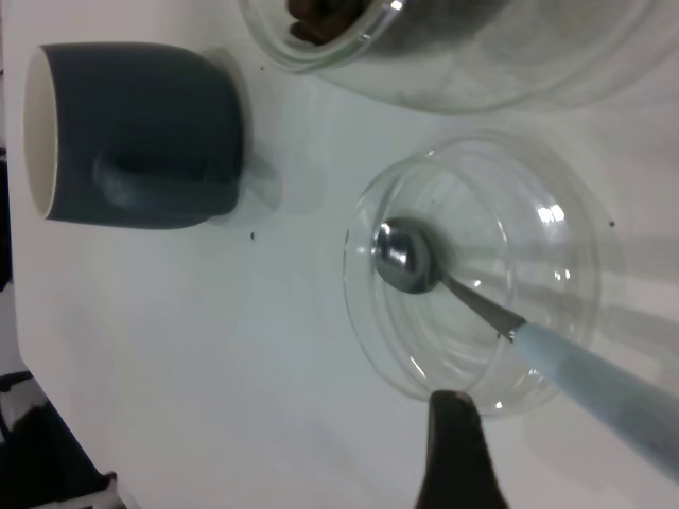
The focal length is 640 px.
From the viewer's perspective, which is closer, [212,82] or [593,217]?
[593,217]

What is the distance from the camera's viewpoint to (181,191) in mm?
279

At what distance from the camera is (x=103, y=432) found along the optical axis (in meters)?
0.593

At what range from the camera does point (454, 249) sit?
0.702 feet

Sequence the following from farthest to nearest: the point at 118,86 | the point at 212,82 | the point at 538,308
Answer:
1. the point at 212,82
2. the point at 118,86
3. the point at 538,308

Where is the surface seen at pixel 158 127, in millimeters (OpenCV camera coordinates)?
(-79, -60, 291)

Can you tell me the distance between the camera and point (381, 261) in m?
0.235

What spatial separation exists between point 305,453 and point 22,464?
2.826 meters

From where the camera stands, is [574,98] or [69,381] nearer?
[574,98]

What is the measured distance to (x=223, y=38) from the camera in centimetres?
33.8

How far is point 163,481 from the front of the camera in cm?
46.8

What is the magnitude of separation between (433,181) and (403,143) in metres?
0.020

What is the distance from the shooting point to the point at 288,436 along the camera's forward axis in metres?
0.315

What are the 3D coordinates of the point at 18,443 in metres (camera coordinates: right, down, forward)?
(-1.333, 0.778, 2.756)

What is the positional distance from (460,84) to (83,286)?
49.6 centimetres

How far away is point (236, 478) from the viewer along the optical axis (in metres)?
0.368

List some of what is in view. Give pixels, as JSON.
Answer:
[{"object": "light blue handle", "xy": [594, 387]}]

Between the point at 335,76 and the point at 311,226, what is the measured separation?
0.064 metres
